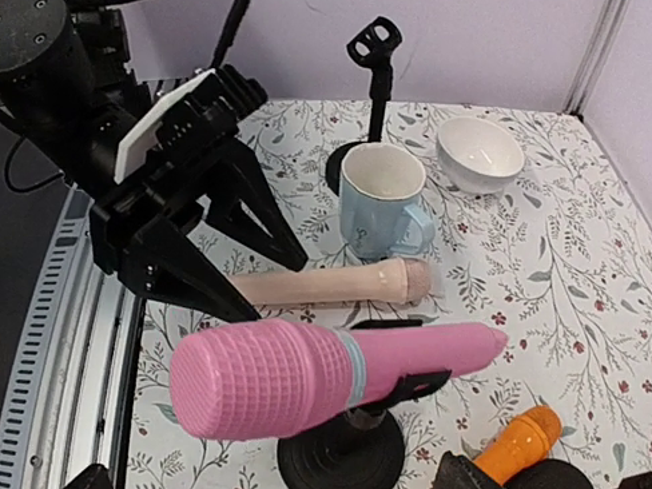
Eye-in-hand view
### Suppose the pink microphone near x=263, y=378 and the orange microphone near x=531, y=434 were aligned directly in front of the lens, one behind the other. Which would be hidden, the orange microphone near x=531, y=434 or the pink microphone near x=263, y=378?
the orange microphone

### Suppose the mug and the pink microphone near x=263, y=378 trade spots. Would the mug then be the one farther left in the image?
yes

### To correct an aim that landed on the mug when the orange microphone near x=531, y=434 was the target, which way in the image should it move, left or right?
right

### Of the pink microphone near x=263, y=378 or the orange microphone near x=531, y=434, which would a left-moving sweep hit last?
the pink microphone

